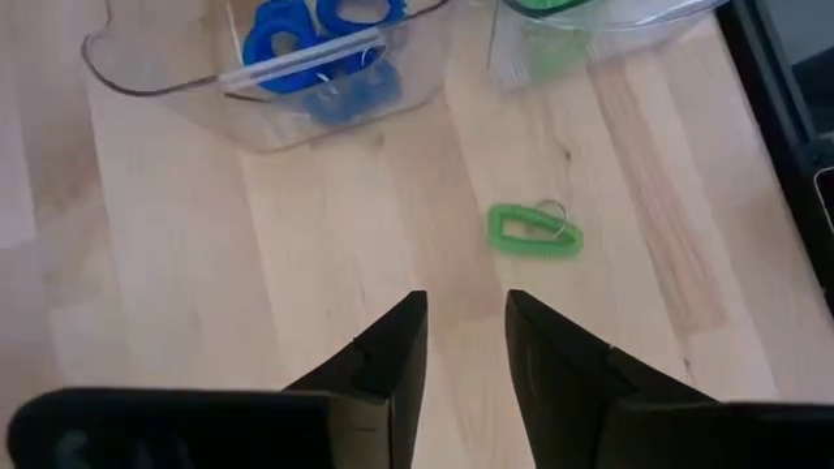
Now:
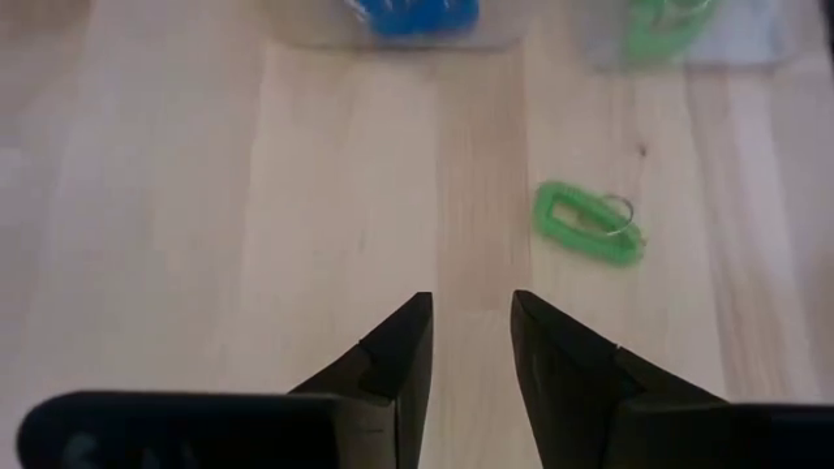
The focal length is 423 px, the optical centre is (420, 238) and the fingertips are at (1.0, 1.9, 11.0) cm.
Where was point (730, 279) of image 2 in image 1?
[666, 251]
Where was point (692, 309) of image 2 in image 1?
[635, 278]
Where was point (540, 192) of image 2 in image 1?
[490, 215]
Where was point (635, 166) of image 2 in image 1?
[563, 171]
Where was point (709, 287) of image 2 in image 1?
[646, 256]
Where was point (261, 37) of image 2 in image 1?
[234, 152]
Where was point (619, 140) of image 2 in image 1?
[545, 150]
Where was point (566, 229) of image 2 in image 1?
[517, 241]
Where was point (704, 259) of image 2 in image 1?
[639, 238]
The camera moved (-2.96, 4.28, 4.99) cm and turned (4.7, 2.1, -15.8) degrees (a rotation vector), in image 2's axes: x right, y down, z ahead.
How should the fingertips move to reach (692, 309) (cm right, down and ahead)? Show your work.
Same point in image 1: (635, 278)
Lens distortion: small
With the camera's turn undone = (635, 278) rotated by (-4.7, -2.1, 15.8) degrees = (596, 367)
Parallax in x = 596 - 692 = -96 px
Pixels from centre = 596 - 420 = 176 px
Depth = (focal length × move right - pixels from centre × move ahead) / parallax = (423 × (-2.96) - 176 × 4.99) / (-96) = (-1252.08 - 878.24) / (-96) = -2130.32 / (-96) = 22.2 cm
Right of the camera = (x - centre x) × depth / focal length = (692 - 420) × 22.2 / 423 = 14.3 cm
Down from the camera = (y - centre y) × depth / focal length = (309 - 238) × 22.2 / 423 = 3.7 cm
From the fingertips = (right, down, depth) - fingertips = (14.3, 3.7, 22.2) - (1.0, 1.9, 11.0) = (13.3, 1.8, 11.2) cm
Would the fingertips close on that exact spot? no
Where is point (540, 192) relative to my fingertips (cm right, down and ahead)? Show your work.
Same point in image 1: (490, 215)
Lens distortion: small
With the camera's turn undone = (490, 215) rotated by (-4.7, -2.1, 15.8) degrees = (473, 267)
Parallax in y = 267 - 192 = 75 px
Pixels from centre = 267 - 238 = 29 px
Depth = (focal length × move down - pixels from centre × move ahead) / parallax = (423 × 4.28 - 29 × 4.99) / 75 = (1810.44 - 144.71) / 75 = 1665.73 / 75 = 22.2 cm
Right of the camera = (x - centre x) × depth / focal length = (540 - 420) × 22.2 / 423 = 6.3 cm
Down from the camera = (y - centre y) × depth / focal length = (192 - 238) × 22.2 / 423 = -2.4 cm
From the fingertips = (right, down, depth) - fingertips = (6.3, -2.4, 22.2) - (1.0, 1.9, 11.0) = (5.3, -4.3, 11.2) cm
Would the fingertips close on that exact spot? no
